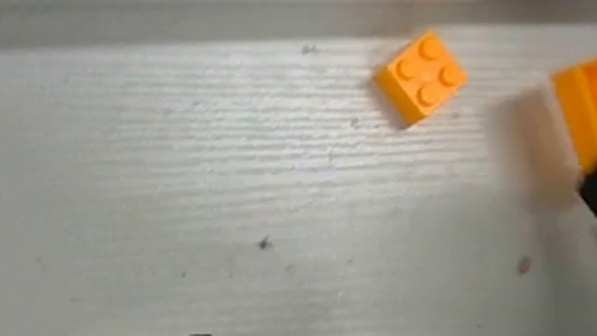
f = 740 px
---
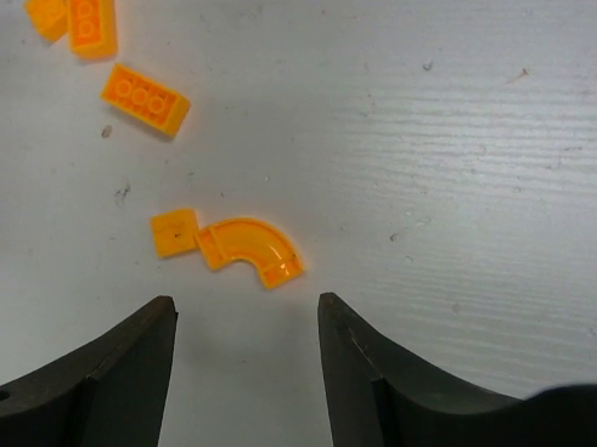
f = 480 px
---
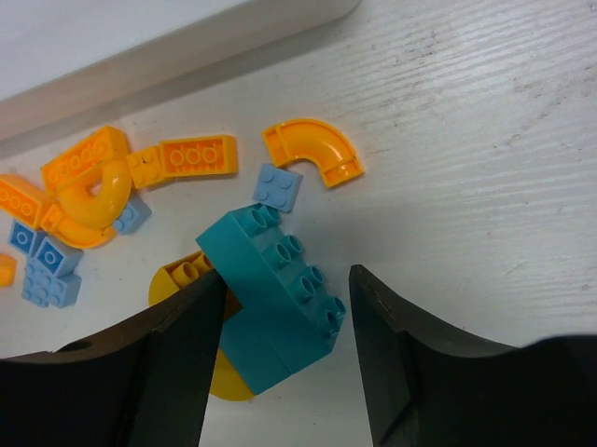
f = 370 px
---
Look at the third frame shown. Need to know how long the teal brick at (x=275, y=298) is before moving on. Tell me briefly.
About 6.2 centimeters, I think.
